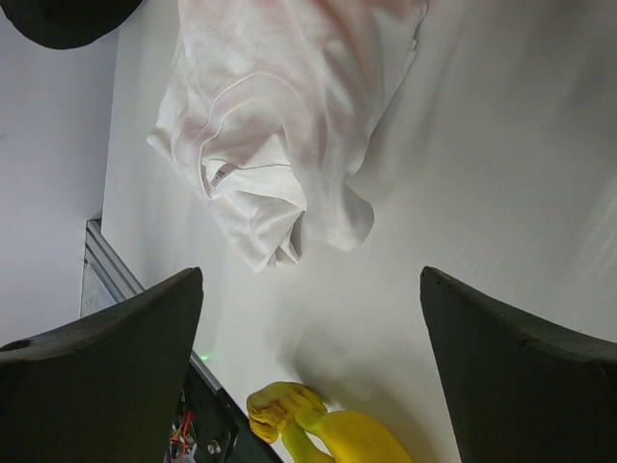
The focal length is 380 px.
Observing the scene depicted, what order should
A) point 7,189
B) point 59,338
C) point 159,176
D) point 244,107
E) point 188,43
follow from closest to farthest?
point 59,338, point 244,107, point 188,43, point 159,176, point 7,189

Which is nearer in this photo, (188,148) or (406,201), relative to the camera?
(406,201)

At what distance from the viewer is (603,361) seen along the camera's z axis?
0.060 metres

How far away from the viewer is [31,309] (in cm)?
59.1

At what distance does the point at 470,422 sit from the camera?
10.3cm

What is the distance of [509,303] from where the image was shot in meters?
0.193

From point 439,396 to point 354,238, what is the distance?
111mm

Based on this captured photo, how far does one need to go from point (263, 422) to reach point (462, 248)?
0.574 ft

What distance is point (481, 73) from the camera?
0.624ft

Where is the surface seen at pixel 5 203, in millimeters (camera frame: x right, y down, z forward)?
(-403, -41, 488)

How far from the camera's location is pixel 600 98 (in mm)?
160

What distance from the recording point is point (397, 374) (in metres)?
0.243

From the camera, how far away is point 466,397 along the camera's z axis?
0.106 metres

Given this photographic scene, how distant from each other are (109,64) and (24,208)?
0.749 ft

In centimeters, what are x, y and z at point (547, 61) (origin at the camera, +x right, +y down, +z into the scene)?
(10.7, -7.9, 17.1)

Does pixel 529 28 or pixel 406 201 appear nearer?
pixel 529 28

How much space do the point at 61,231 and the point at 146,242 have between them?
192 millimetres

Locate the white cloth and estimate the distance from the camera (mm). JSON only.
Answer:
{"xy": [333, 207], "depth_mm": 200}
